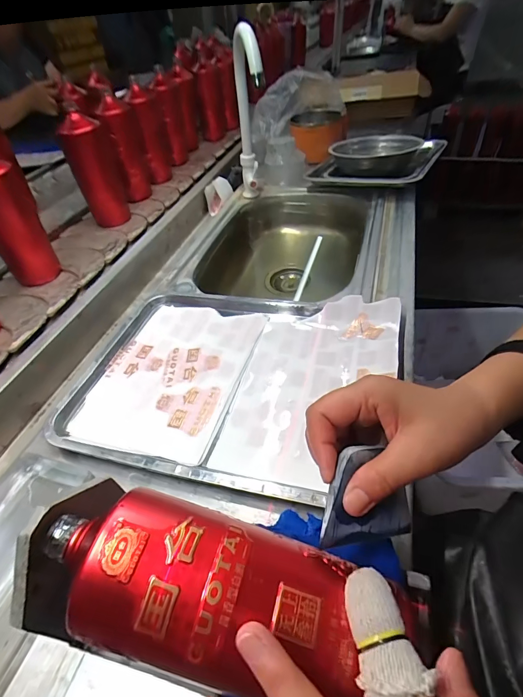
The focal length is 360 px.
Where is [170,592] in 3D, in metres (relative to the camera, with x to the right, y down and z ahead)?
(-0.046, 0.124, 0.185)

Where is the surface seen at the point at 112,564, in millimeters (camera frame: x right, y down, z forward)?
(-78, 113, 190)

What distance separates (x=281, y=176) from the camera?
898 millimetres

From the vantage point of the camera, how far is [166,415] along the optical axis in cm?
42.6

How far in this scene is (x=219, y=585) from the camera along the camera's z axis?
7.41 inches

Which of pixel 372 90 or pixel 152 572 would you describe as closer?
pixel 152 572

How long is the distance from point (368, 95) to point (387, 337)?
3.771ft

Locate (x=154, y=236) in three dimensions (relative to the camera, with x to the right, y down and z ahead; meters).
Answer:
(-0.206, -0.215, 0.697)

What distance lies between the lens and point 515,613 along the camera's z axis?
22.9 centimetres

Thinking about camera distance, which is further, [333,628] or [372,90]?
[372,90]

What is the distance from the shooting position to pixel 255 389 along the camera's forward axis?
440mm

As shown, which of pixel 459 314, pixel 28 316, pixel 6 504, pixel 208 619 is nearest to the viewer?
pixel 208 619

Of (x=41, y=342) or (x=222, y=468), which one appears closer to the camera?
(x=222, y=468)

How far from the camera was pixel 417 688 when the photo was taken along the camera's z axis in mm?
151

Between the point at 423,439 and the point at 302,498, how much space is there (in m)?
0.139

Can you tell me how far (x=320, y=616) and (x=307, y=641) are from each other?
1.3cm

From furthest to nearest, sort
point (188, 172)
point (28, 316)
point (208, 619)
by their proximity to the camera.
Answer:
point (188, 172) → point (28, 316) → point (208, 619)

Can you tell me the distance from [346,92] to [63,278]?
45.60 inches

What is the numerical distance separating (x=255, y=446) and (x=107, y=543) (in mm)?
197

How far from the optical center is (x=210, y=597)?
0.185 metres

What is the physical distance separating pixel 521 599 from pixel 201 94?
1.250m

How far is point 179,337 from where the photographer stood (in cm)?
52.4

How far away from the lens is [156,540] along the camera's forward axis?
7.90 inches
